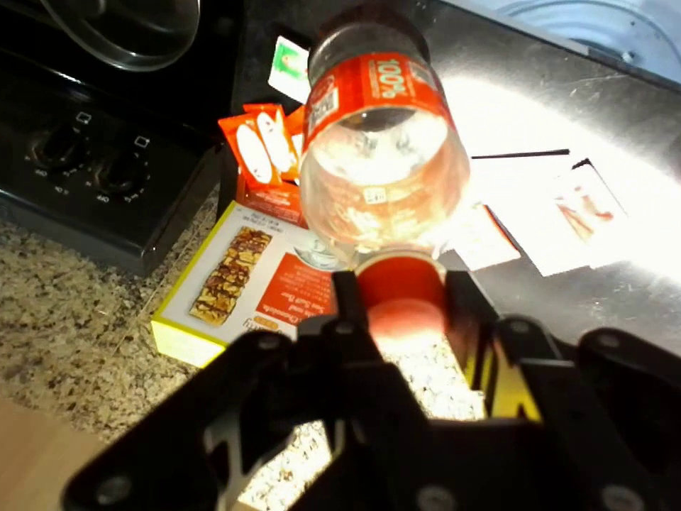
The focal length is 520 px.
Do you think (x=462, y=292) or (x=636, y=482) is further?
(x=462, y=292)

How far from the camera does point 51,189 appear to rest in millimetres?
525

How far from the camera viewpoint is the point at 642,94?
0.343 meters

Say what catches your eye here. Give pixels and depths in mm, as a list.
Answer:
- Coca-Cola bottle (382, 92): 184 mm

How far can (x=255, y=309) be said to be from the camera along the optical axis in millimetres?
428

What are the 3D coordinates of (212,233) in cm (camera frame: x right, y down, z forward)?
(-11.8, -2.0, 47.1)

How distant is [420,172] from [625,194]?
272mm

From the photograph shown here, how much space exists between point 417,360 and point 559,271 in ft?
0.712

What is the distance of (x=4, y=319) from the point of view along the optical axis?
0.516 meters

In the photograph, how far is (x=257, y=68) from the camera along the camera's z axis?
1.312 ft

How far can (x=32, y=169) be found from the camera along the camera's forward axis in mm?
530

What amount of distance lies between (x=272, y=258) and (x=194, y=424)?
1.239 feet

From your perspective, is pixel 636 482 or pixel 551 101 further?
pixel 551 101

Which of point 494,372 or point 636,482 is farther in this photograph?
point 494,372

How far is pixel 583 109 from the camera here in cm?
35.9

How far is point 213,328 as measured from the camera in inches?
16.05

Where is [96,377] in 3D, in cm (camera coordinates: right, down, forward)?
(-24.4, 12.2, 50.6)

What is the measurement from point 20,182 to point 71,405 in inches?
9.25
